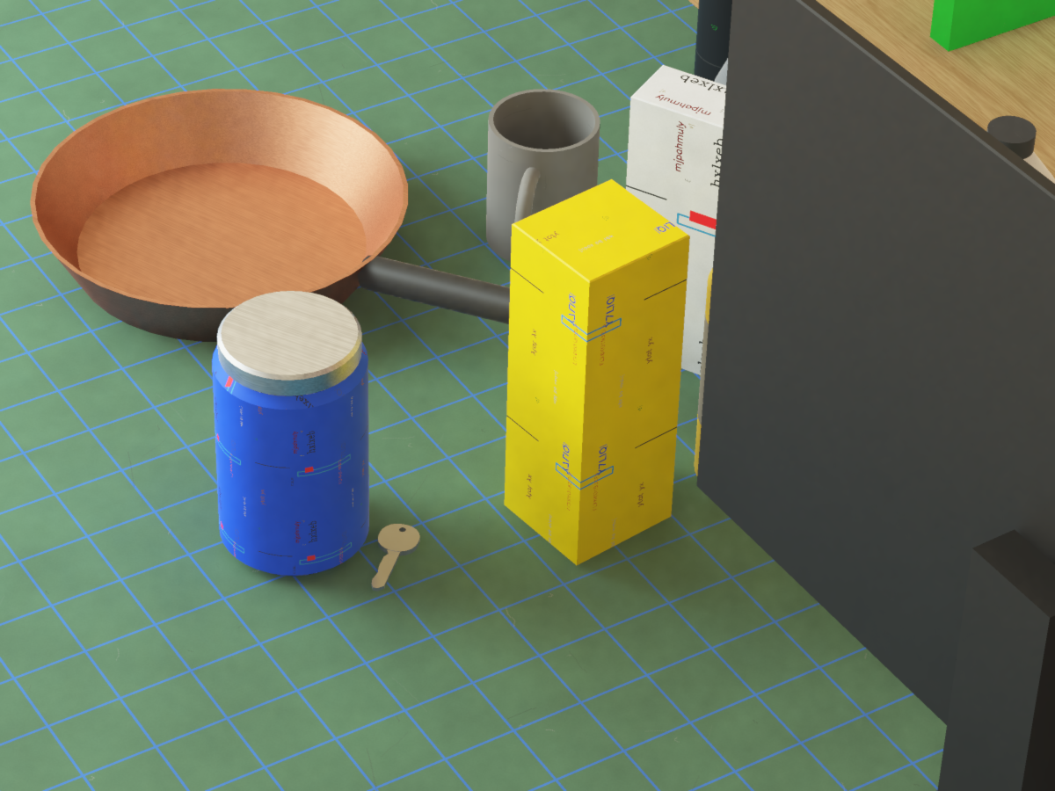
Give me the depth of the box at pixel (594, 369). Answer in m.
=> Approx. 1.86 metres
Does the gap between the lens and the jar at pixel (292, 432) exceed 4 metres?
=> Nope
what's the real distance the jar at pixel (292, 432) to the key at pixel (395, 547)
Answer in m.
=> Approx. 0.12 metres
Compute the depth of the key at pixel (395, 547) in camera coordinates. Answer in m.
=> Approx. 1.95 metres
Give the depth of the point at (721, 651) relative to the camera. Answer in m.
=> Approx. 1.89 metres
How far apart are the mug at pixel (537, 157) and the box at pixel (594, 369) in real space, point to point (m)?
=> Approx. 0.29 metres
